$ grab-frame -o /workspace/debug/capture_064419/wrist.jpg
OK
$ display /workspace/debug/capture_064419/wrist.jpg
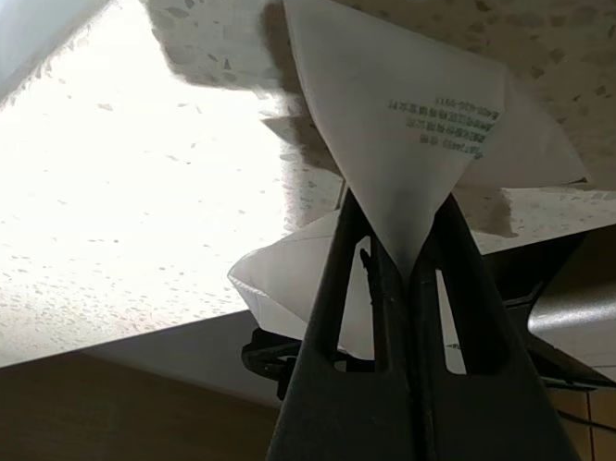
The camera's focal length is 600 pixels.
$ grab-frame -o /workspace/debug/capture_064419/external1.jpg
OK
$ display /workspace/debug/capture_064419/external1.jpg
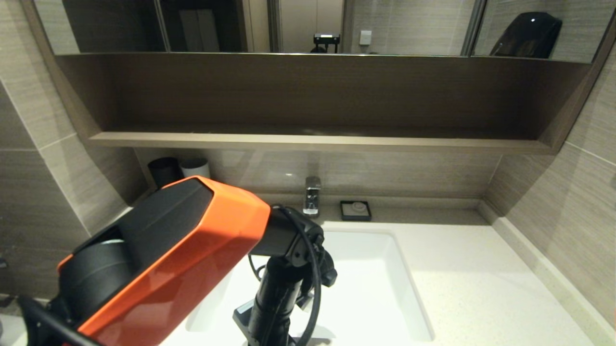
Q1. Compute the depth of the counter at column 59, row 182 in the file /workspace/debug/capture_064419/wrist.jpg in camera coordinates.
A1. approximately 18 centimetres

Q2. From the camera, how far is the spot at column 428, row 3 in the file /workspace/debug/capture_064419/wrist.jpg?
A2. approximately 10 centimetres

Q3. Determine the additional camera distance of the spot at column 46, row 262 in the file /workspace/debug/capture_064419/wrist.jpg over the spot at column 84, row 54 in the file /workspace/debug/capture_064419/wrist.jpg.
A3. approximately 11 centimetres

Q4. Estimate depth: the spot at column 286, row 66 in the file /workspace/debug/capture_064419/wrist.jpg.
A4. approximately 12 centimetres

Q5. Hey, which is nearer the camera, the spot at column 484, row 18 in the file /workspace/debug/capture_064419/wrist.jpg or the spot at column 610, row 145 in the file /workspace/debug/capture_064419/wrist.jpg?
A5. the spot at column 484, row 18 in the file /workspace/debug/capture_064419/wrist.jpg

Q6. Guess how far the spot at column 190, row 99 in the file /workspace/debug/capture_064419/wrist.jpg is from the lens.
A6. approximately 14 centimetres

